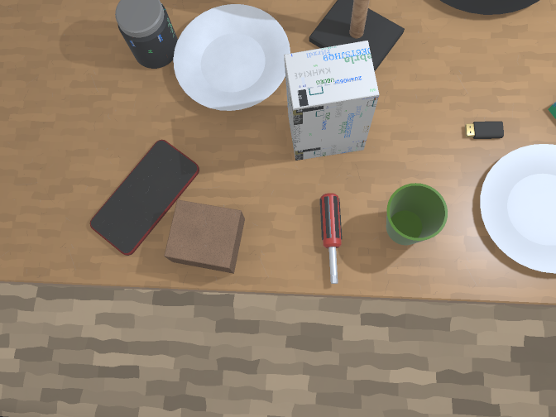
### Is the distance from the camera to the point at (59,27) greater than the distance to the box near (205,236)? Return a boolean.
True

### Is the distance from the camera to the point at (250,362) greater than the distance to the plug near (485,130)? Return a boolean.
True

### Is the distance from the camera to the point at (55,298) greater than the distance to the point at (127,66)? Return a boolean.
True

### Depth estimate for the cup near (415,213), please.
About 735 mm

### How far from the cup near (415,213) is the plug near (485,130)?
About 142 mm

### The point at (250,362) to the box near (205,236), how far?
About 962 mm

